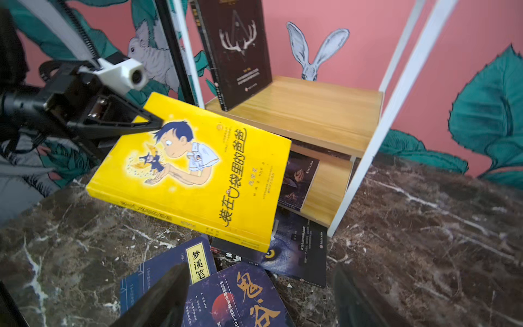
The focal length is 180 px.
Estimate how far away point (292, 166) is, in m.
0.449
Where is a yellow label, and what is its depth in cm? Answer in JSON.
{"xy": [197, 259], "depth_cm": 33.9}
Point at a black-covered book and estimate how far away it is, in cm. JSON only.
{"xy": [229, 21], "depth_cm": 28.7}
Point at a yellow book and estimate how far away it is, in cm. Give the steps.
Location: (198, 173)
Opposite edges: (117, 142), (278, 195)
Size in the image = √((278 - 117)² + (195 - 142)²) = 169 px
Real size ≈ 21.0 cm
Depth = focal length · real size / size in the image = 180 · 21.0 / 169 = 22.4 cm
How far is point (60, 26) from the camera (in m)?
0.457
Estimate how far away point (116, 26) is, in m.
0.556
